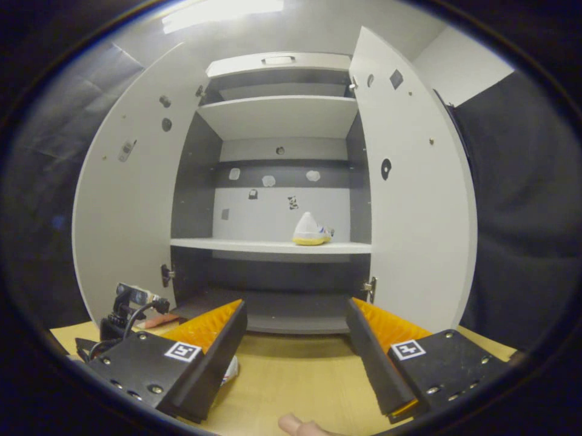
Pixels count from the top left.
> Distance of the spot at pixel (419,270) from camera < 290 mm? True or false?
true
> Can you tell how far the spot at pixel (257,204) is from the camera? Measure in millimeters.
677 mm
> how far away is the spot at pixel (209,234) from the camera in this shot
Measure in millimeters.
652 mm
> Is the spot at pixel (188,221) nearer the camera than the spot at pixel (430,269), or is it the reverse?
the spot at pixel (430,269)
> Estimate depth: the spot at pixel (228,137). Measure in millimeters.
674 mm
> Can you tell how far the spot at pixel (262,159) is from the camera? Measure in millimeters.
690 mm
> Between the spot at pixel (209,234) and the spot at pixel (257,204), how far is it? Measure in millimeters.
214 mm
